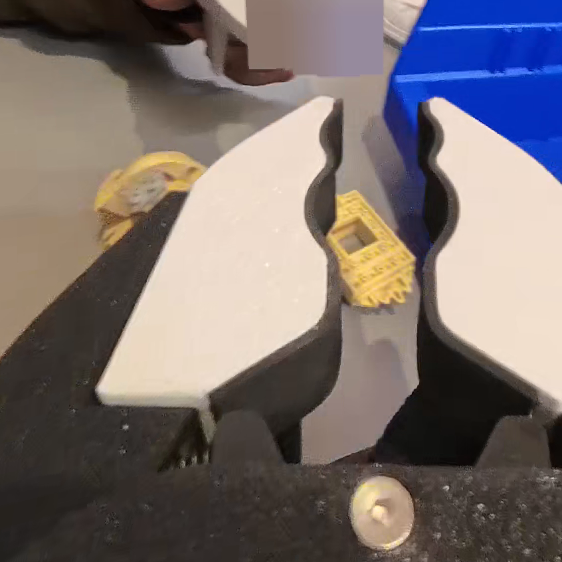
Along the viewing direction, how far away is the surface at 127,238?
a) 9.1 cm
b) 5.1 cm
a
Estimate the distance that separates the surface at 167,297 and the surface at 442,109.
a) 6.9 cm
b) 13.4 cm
a
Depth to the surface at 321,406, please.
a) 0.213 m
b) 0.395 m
a
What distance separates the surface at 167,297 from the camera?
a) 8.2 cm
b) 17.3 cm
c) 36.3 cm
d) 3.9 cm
a
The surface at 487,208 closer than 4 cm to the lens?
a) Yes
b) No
b
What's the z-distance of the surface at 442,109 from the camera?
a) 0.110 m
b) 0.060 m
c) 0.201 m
a
